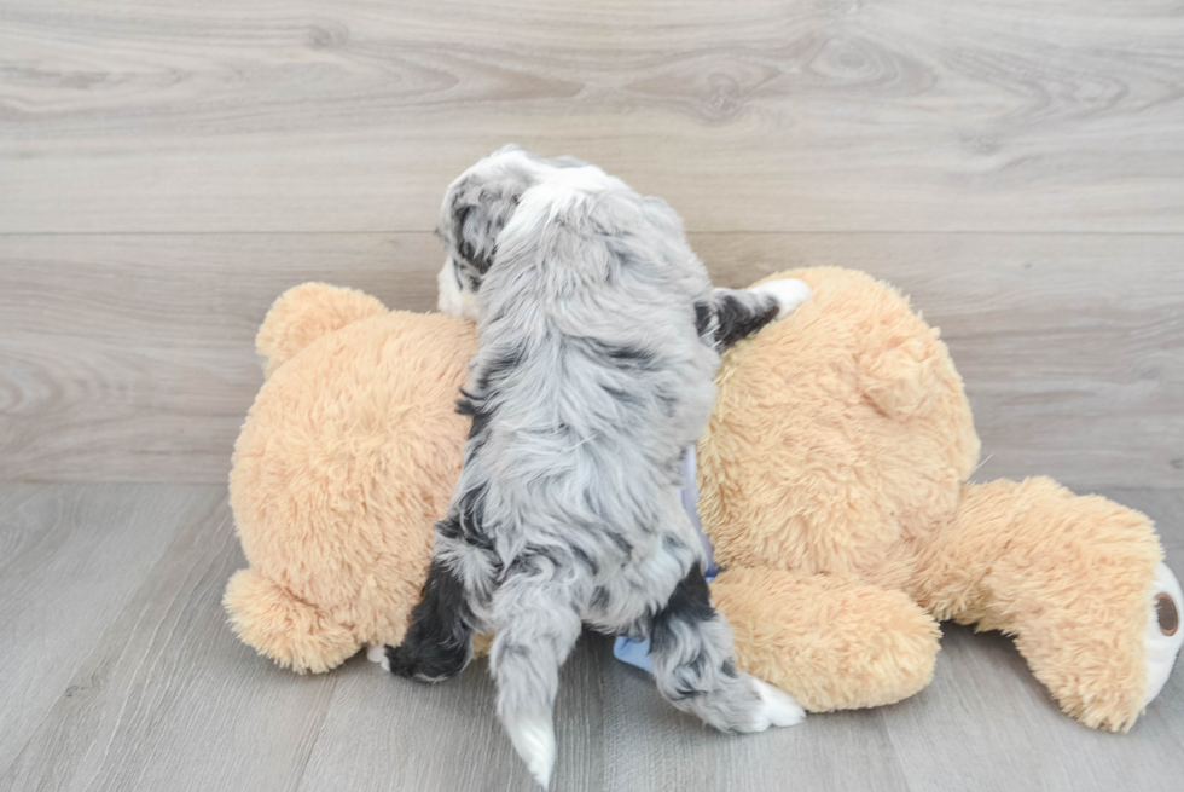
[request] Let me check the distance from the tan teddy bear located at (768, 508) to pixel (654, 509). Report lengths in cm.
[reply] 12.6 centimeters.
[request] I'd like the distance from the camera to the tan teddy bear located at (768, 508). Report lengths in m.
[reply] 0.749 meters.
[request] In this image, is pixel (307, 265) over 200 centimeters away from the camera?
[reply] No.
